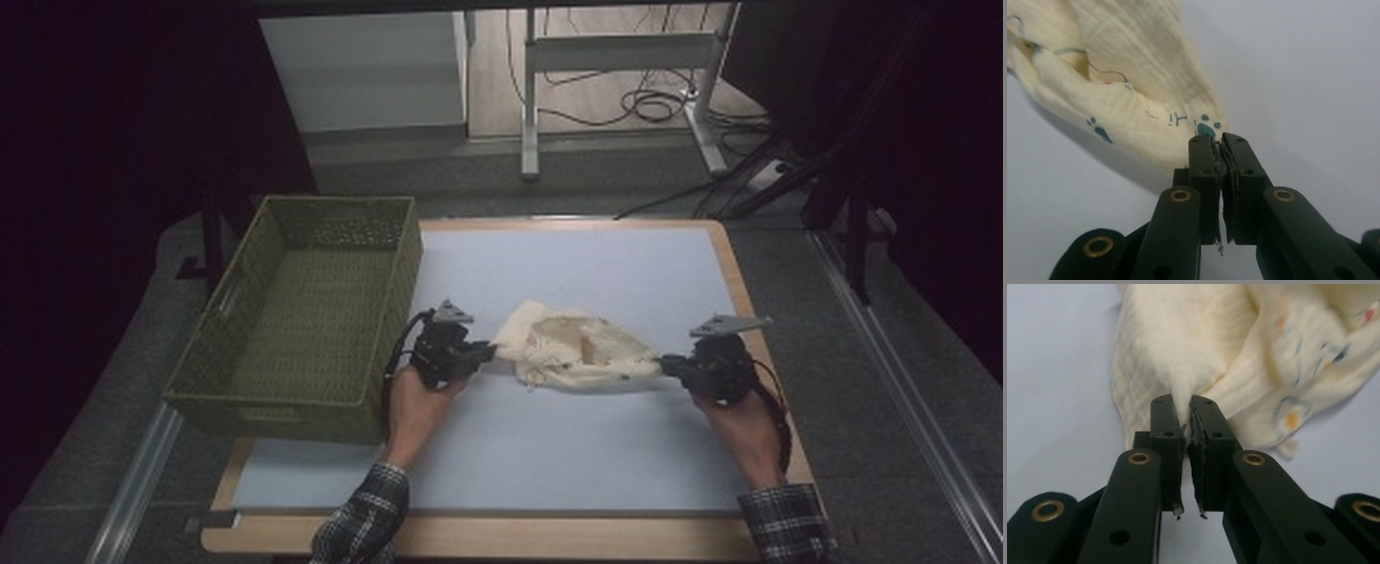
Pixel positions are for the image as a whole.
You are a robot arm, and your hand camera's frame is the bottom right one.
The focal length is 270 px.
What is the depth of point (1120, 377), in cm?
14.8
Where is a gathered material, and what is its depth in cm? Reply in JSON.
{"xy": [1192, 370], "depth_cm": 12.2}
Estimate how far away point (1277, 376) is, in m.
0.123
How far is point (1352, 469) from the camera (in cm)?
15.7
